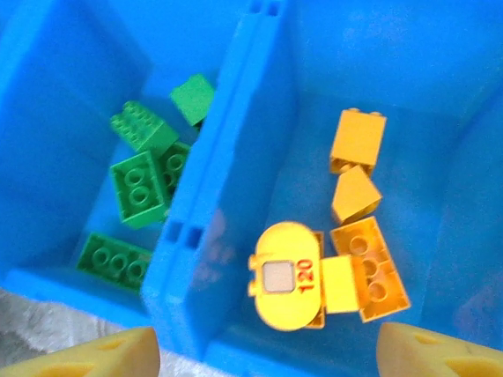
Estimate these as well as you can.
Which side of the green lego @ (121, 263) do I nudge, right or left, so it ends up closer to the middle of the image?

left

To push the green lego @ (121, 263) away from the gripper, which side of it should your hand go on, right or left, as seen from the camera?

right

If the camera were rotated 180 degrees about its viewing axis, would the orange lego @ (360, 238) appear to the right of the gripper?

no

